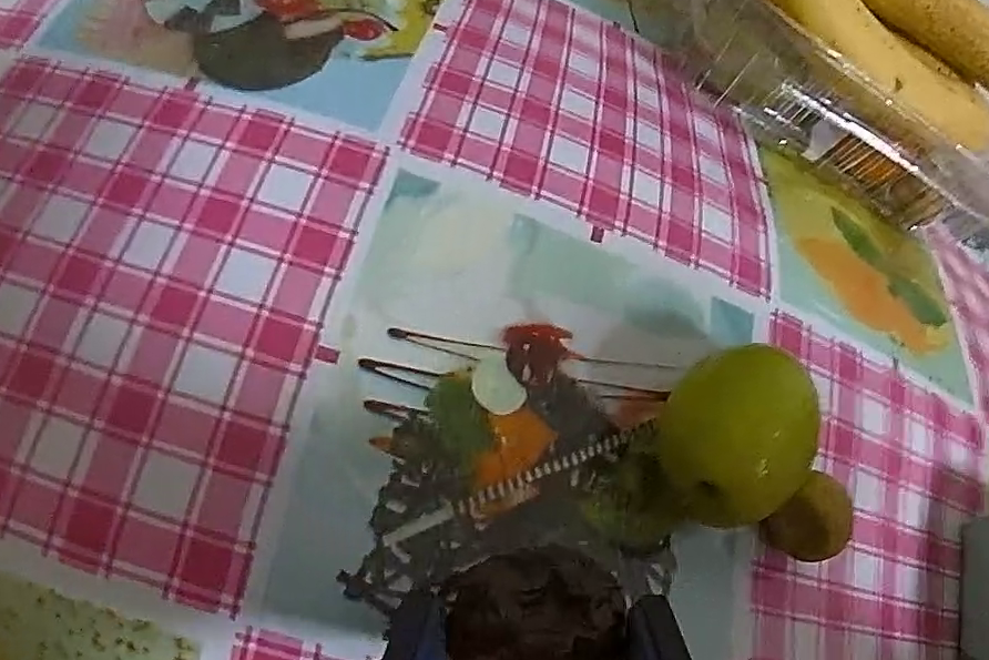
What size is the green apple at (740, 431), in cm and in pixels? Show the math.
True span ≈ 3.8 cm
Edge pixels: (704, 359), (779, 508)
Span in the image = √((779 − 704)² + (508 − 359)²) = 167 px
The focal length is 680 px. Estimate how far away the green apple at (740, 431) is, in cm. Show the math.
Depth = focal length × true span ÷ span in the image = 680 × 3.8 ÷ 167 = 15.5 cm
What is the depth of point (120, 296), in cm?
13.0
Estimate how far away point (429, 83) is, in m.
0.180
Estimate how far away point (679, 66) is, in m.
0.249
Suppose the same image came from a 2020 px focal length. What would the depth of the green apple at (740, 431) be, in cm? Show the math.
Depth = focal length × true span ÷ span in the image = 2020 × 3.8 ÷ 167 = 46.0 cm
